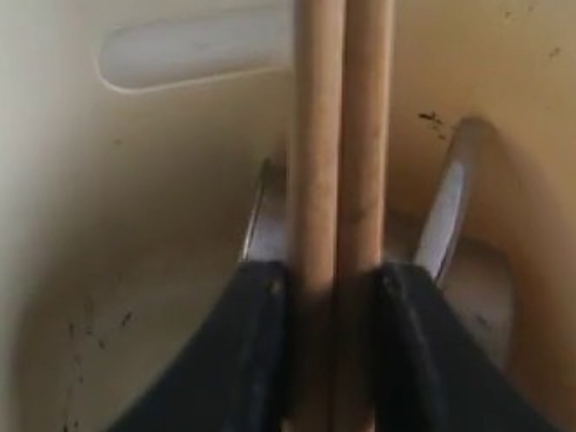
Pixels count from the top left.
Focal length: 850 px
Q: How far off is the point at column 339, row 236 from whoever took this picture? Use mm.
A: 105
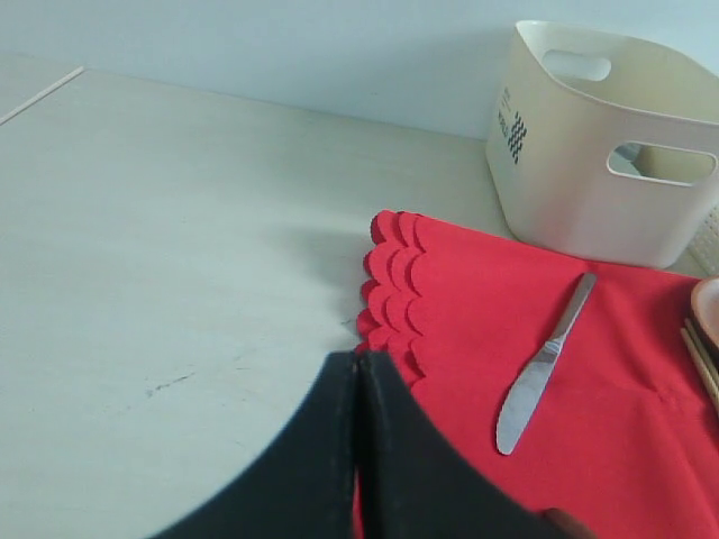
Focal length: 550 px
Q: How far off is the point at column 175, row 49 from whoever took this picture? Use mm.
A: 650
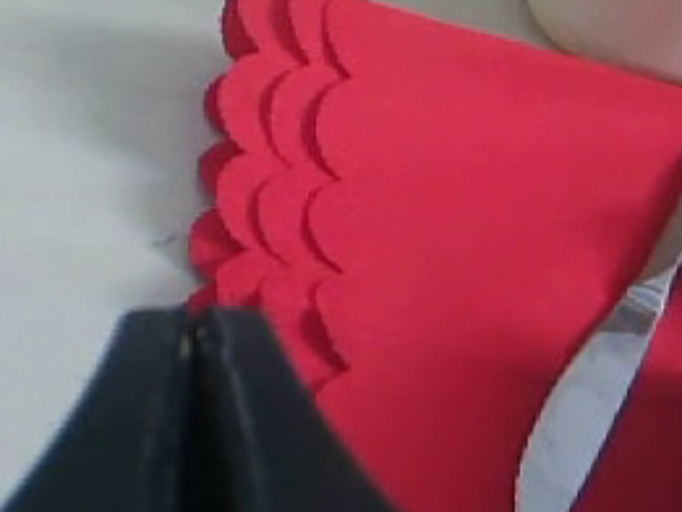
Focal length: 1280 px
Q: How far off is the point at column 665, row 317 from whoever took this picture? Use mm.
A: 404
